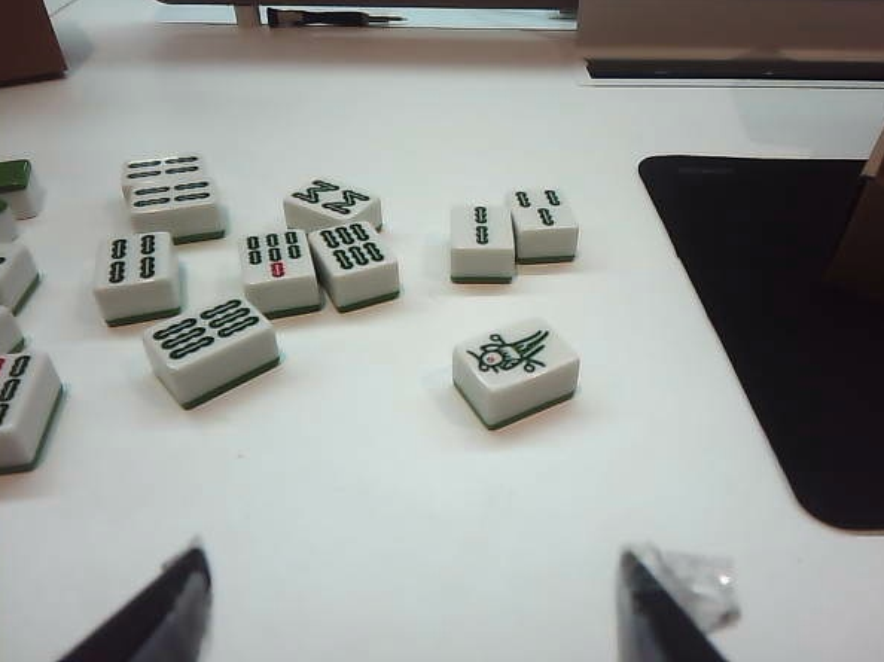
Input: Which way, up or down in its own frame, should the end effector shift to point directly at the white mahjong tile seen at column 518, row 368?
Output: Down.
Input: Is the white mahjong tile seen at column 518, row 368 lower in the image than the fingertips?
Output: No.
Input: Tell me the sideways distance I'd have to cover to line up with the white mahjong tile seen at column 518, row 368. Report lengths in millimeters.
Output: Right: 24 millimeters.
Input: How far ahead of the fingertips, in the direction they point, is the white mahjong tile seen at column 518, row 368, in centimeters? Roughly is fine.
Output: 16 centimeters.
